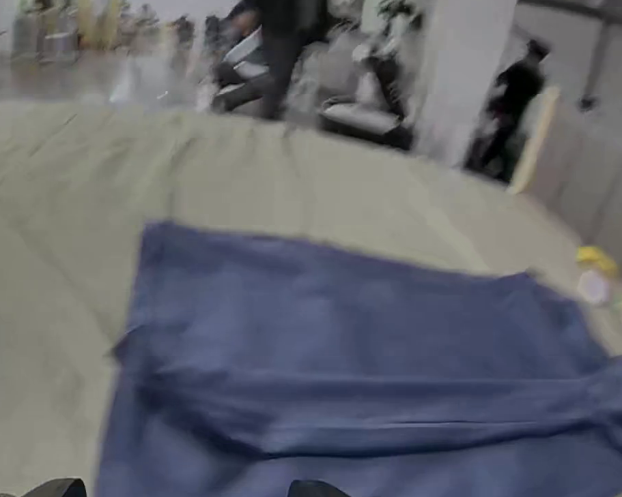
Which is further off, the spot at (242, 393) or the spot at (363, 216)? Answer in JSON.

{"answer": "spot at (363, 216)"}

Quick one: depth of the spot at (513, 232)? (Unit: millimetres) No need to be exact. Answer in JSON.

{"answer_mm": 755}

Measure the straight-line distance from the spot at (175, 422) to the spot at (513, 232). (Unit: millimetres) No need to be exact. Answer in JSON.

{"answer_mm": 769}

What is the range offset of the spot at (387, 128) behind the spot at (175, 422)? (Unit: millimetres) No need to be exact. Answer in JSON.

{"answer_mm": 2567}

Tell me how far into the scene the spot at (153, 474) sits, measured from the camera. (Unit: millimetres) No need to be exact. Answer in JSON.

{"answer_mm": 143}

